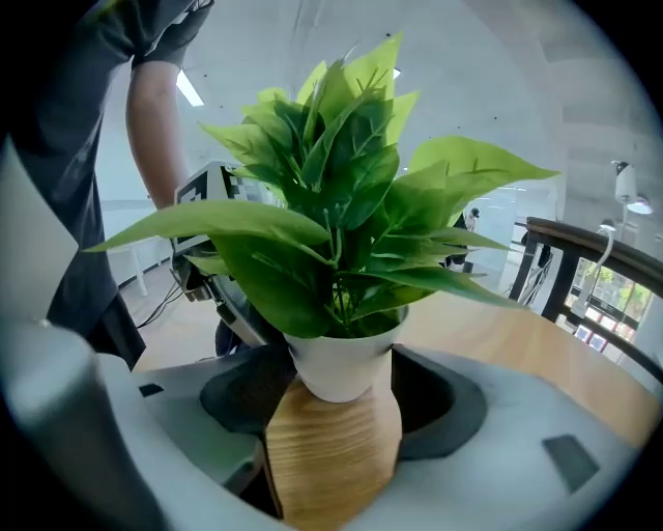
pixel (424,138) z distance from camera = 307 cm.
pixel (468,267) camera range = 286 cm.
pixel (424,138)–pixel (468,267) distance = 345 cm.
